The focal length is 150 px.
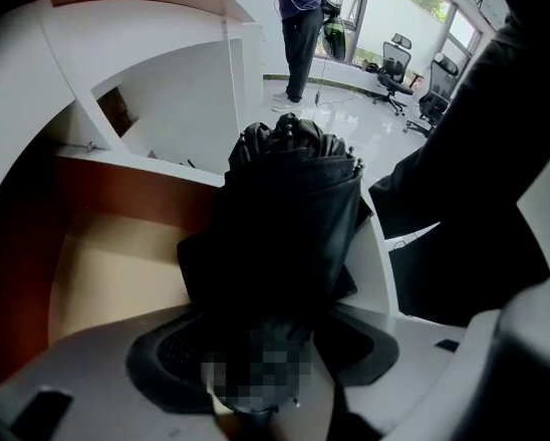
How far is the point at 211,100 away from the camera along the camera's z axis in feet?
1.473

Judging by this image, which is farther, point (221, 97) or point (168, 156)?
point (168, 156)

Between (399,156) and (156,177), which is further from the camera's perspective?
(399,156)

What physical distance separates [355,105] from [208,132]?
2235 mm

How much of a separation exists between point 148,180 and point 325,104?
6.990 feet

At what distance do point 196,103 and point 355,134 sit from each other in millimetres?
1532

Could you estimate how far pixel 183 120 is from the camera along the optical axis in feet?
1.554

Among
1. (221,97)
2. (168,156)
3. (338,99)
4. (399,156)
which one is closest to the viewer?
(221,97)

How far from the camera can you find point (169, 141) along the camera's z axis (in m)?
0.523

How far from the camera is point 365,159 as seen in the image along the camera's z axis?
1.223 metres

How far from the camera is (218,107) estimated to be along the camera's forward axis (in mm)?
481

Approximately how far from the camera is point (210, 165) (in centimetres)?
69.4

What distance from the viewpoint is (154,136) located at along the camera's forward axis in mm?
481

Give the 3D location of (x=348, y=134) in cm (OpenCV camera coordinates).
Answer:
(74.0, -87.5, 134.7)

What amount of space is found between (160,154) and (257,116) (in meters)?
1.035

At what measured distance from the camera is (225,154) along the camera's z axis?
0.669 metres

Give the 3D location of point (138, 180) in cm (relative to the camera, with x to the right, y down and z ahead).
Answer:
(-10.8, -3.4, 9.4)

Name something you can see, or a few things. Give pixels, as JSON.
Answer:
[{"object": "black folded umbrella", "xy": [287, 217]}, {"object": "open drawer", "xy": [108, 269]}]
